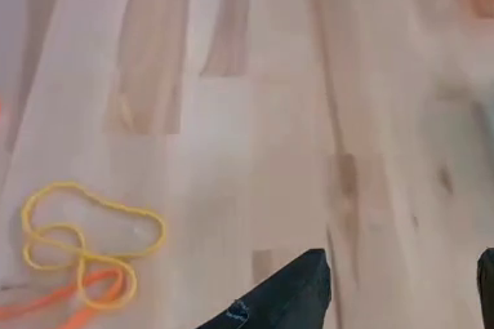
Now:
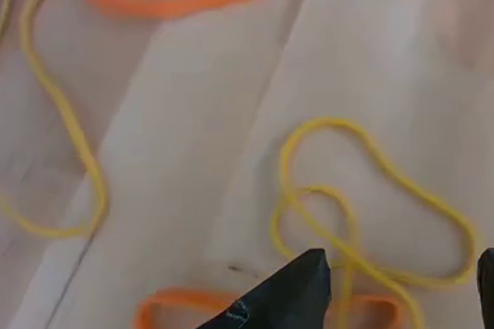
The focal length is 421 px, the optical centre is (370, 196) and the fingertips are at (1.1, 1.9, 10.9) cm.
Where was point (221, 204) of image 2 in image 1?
out of view
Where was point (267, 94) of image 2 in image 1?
[6, 182]
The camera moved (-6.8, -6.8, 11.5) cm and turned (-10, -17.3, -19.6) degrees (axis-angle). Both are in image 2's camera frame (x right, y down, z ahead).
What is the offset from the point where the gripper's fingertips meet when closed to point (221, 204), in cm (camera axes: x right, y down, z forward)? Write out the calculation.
Match in image 1: out of view, so can't triangulate
Depth: about 13.6 cm
Right of the camera = (x - centre x) * depth / focal length = (221 - 370) * 13.6 / 421 = -4.8 cm
Down from the camera = (y - centre y) * depth / focal length = (204 - 196) * 13.6 / 421 = 0.3 cm
Offset = (right, down, depth) - fingertips = (-4.8, 0.3, 13.6) - (1.1, 1.9, 10.9) = (-5.9, -1.6, 2.7) cm
Between the fingers? no
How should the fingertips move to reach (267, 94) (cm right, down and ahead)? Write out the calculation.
Match in image 1: (6, 182)
Lens distortion: small
With the camera's turn undone = (6, 182) rotated by (10, 17.3, 19.6) degrees = (208, 31)
Disparity in y = 31 - 94 = -63 px
Pixels from centre = 31 - 196 = -165 px
Depth = (focal length * move down - pixels from centre * move ahead) / disparity = (421 * (-6.8) - (-165) * 11.5) / (-63) = (-2862.8 - (-1897.5)) / (-63) = -965.3 / (-63) = 15.3 cm
Right of the camera = (x - centre x) * depth / focal length = (267 - 370) * 15.3 / 421 = -3.7 cm
Down from the camera = (y - centre y) * depth / focal length = (94 - 196) * 15.3 / 421 = -3.7 cm
Offset = (right, down, depth) - fingertips = (-3.7, -3.7, 15.3) - (1.1, 1.9, 10.9) = (-4.8, -5.6, 4.4) cm
Between the fingers? no
